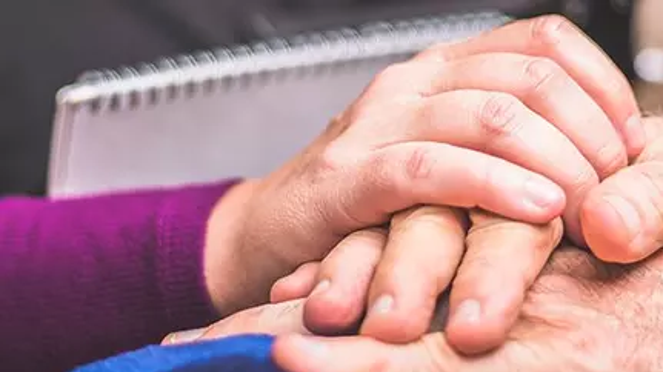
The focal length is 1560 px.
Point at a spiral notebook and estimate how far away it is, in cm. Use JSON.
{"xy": [223, 105], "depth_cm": 72.7}
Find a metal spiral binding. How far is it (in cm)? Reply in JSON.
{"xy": [268, 60], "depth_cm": 73.8}
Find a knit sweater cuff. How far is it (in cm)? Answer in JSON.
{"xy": [185, 254], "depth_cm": 64.6}
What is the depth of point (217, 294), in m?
0.636
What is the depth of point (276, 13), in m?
0.948
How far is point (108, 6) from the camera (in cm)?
90.5
